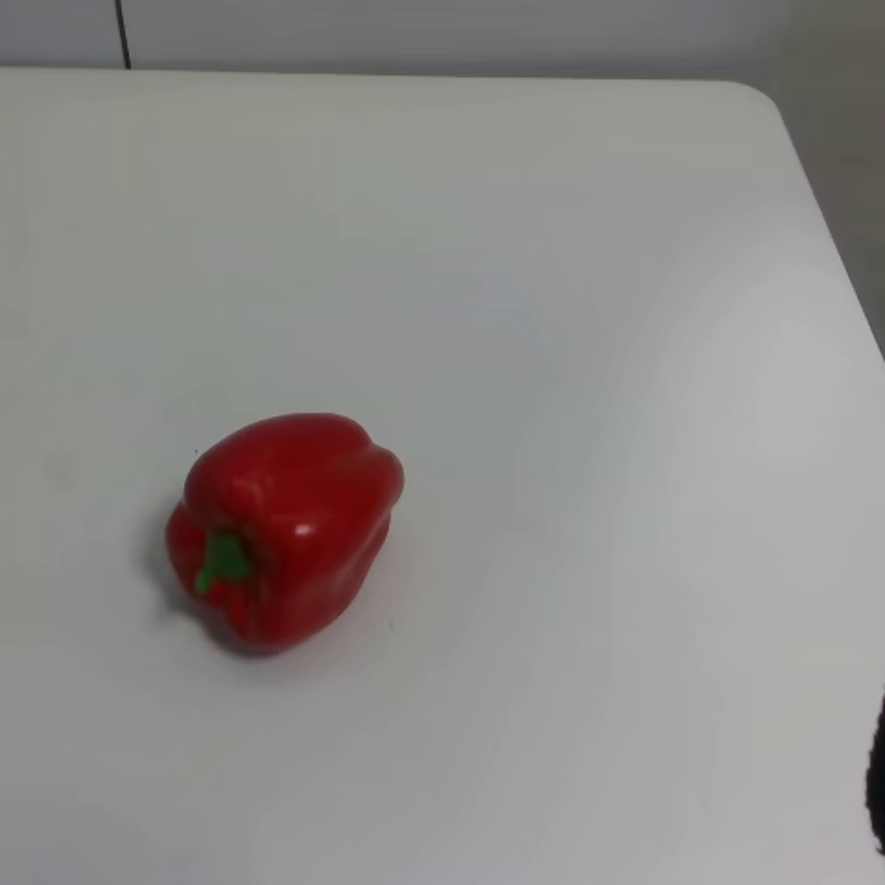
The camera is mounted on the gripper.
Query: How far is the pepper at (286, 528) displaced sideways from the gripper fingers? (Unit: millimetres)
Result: left: 39 mm
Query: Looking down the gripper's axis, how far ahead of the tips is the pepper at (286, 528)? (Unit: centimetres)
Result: about 23.5 cm
